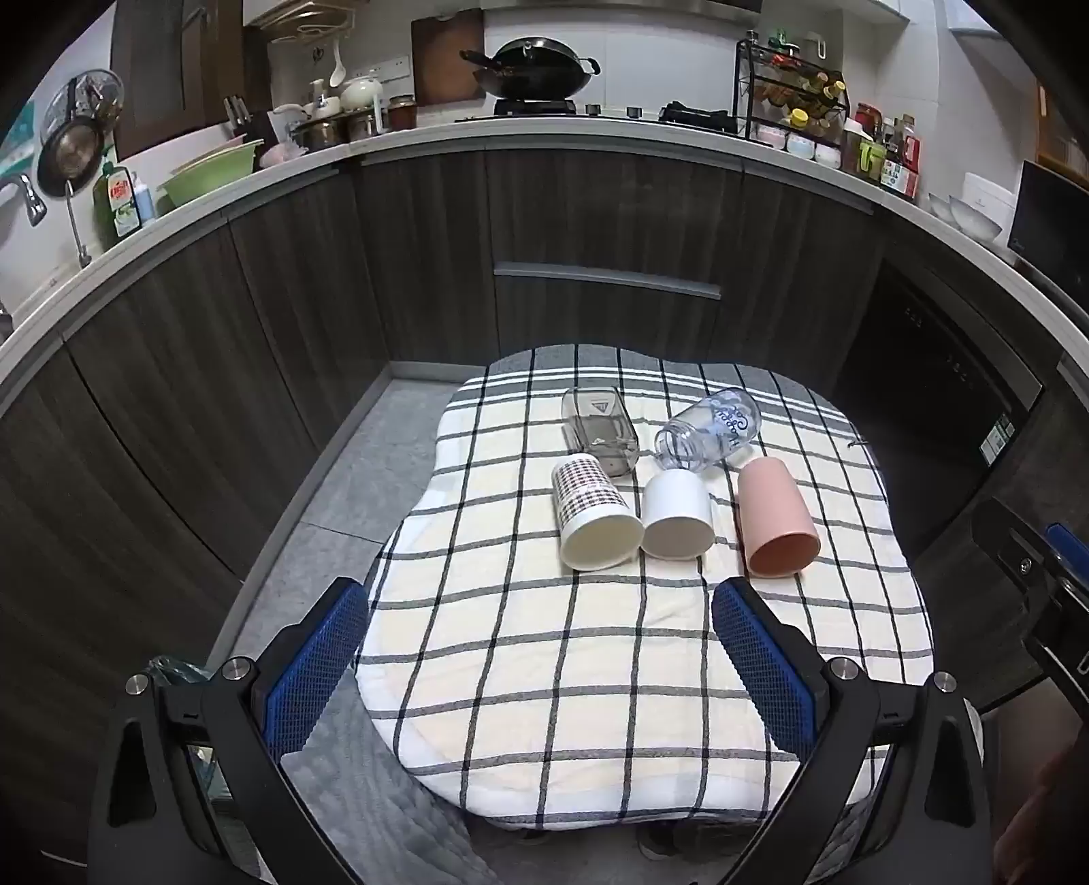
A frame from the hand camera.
the patterned paper cup @ <599, 529> est. width ... 61 millimeters
the patterned paper cup @ <599, 529> depth estimate ... 334 millimeters
the patterned paper cup @ <599, 529> long side ... 105 millimeters
depth of the white cup @ <678, 523> ... 339 millimeters
sensor-to-checked cloth @ <546, 696> distance ... 291 millimeters
distance from the white cup @ <678, 523> to the checked cloth @ <546, 696> ... 179 millimeters
